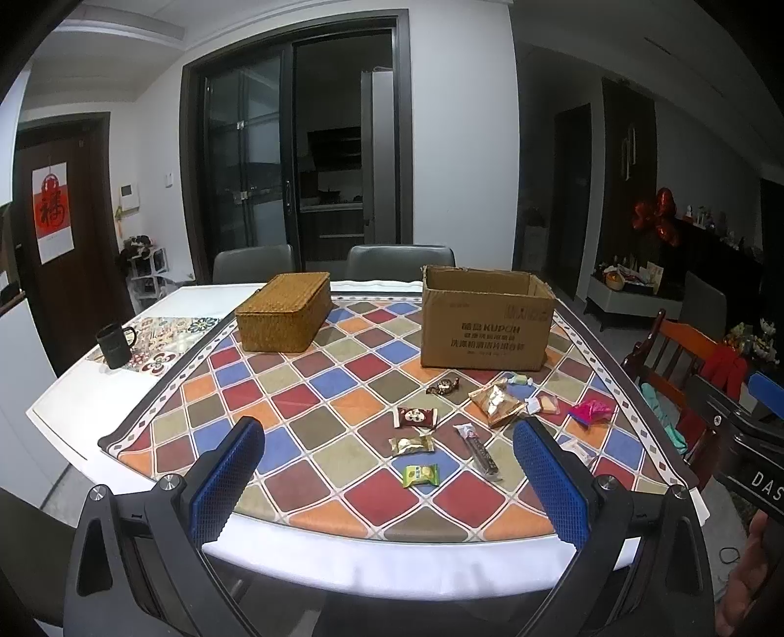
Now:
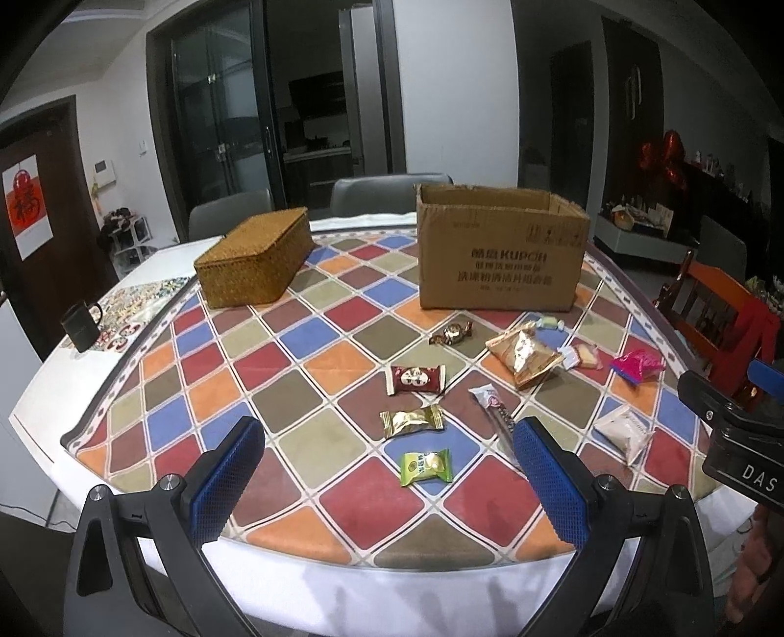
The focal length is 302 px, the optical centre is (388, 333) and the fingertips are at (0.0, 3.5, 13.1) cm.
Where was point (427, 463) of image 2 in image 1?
[422, 472]
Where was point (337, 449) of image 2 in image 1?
[356, 462]
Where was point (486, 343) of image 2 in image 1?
[469, 394]
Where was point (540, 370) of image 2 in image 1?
[507, 413]
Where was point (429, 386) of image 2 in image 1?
[425, 422]
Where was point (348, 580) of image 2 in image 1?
[364, 550]
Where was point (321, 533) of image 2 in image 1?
[345, 517]
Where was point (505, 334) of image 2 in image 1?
[484, 388]
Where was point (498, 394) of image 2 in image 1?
[474, 430]
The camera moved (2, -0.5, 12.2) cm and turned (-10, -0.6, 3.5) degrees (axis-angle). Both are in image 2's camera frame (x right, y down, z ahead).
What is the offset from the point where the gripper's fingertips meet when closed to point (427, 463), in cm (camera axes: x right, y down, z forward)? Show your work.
In image 1: (422, 472)
Lens distortion: too large to triangulate
Estimated depth ~ 23.0 cm
Right of the camera ~ 3.2 cm
Down from the camera ~ 10.6 cm
Offset = (right, down, depth) - fingertips = (3.2, 10.6, 23.0) - (0.0, 3.5, 13.1) = (3.2, 7.1, 9.9) cm
Between the fingers? no
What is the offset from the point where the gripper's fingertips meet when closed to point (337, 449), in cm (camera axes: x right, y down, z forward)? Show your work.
In image 1: (356, 462)
Lens distortion: too large to triangulate
Estimated depth ~ 26.0 cm
Right of the camera ~ -4.7 cm
Down from the camera ~ 10.7 cm
Offset = (right, down, depth) - fingertips = (-4.7, 10.7, 26.0) - (0.0, 3.5, 13.1) = (-4.7, 7.2, 12.9) cm
Between the fingers? no
